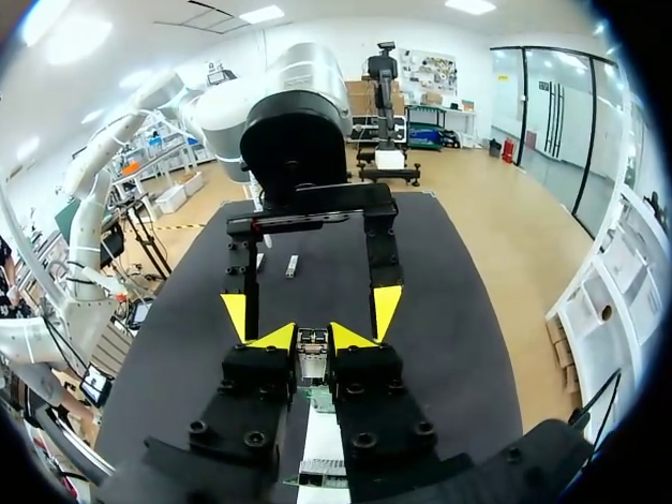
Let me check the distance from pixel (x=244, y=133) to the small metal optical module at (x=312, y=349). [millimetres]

approx 124 millimetres

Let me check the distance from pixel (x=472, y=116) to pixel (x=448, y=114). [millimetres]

approx 559 millimetres

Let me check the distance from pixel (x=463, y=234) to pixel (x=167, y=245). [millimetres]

approx 2725 millimetres

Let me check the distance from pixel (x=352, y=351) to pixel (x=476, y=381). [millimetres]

approx 291 millimetres

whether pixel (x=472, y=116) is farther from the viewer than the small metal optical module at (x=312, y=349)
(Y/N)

Y

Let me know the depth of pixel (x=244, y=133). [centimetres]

It's about 11.1 centimetres away.

